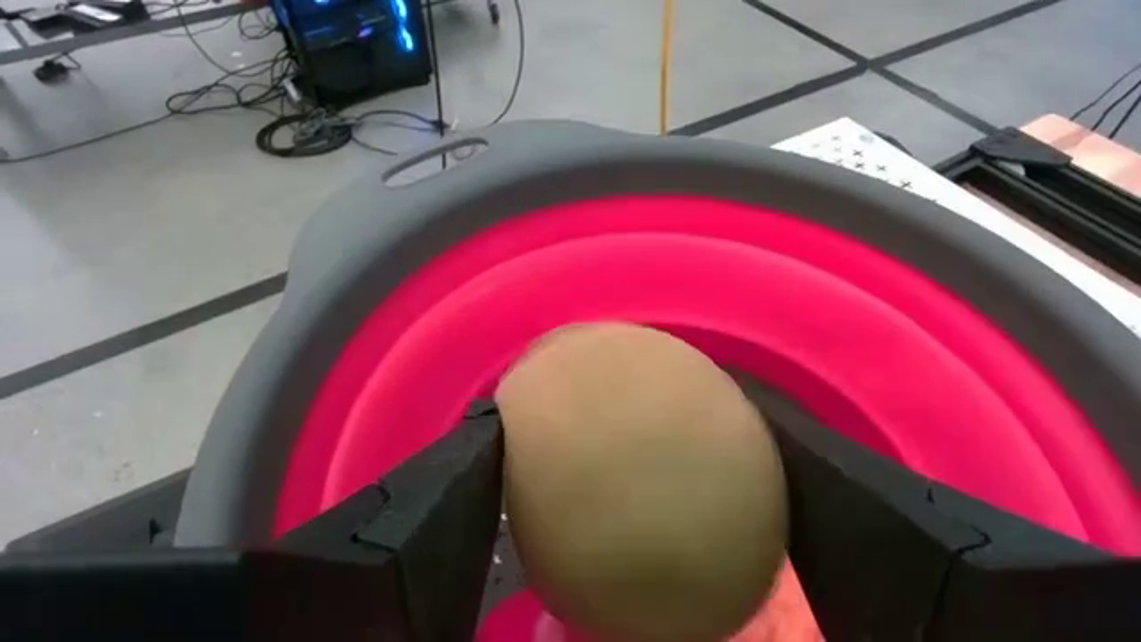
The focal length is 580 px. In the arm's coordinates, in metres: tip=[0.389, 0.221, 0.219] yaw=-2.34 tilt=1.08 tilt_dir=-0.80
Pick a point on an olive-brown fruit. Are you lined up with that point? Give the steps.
Olive-brown fruit: at (642, 471)
Going straight down, the gripper lands at: (628, 427)
Offset right in the image ~ -0.001 m
Offset up in the image ~ -0.018 m
Image right, in the arm's axes = (cos(yaw), sin(yaw)) = (cos(-2.34), sin(-2.34)) = (-0.696, -0.718)
Image up, in the arm's axes = (-sin(yaw), cos(yaw)) = (0.718, -0.696)
Move = offset right * image right + offset up * image up = -0.001 * (-0.696, -0.718) + (-0.018) * (0.718, -0.696) = (-0.012, 0.013) m
Goal = tip + move = (0.389, 0.221) + (-0.012, 0.013) = (0.377, 0.234) m
Distance to move = sqrt((-0.012)**2 + 0.013**2) = 0.018 m
Lined up (within 0.02 m)? 0.018 < 0.02, so yes
